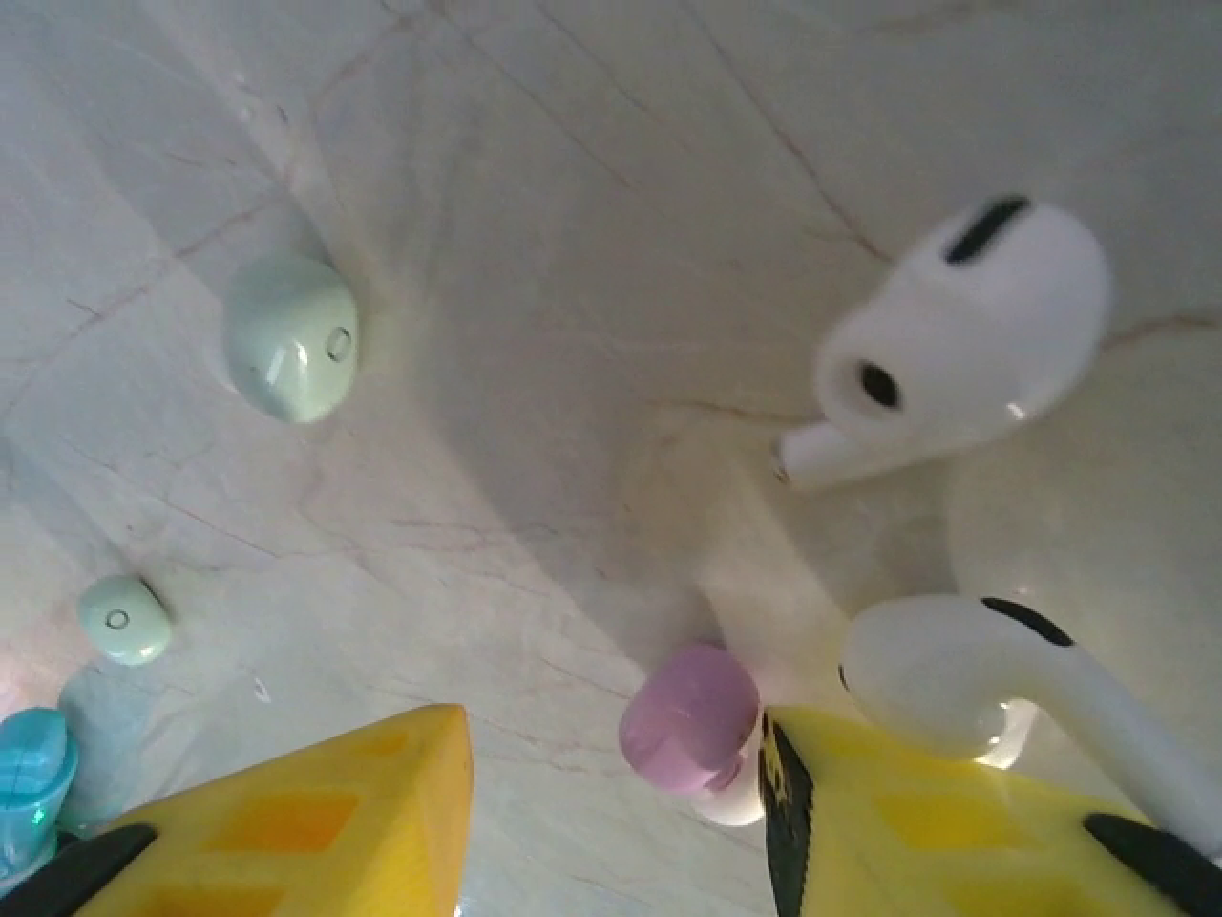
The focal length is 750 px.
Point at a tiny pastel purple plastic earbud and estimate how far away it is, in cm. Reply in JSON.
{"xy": [690, 725], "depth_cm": 9.2}
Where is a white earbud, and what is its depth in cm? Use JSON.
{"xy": [986, 323], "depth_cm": 4.9}
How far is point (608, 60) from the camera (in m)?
0.067
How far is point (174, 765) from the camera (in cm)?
23.8
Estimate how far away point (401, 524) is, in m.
0.116
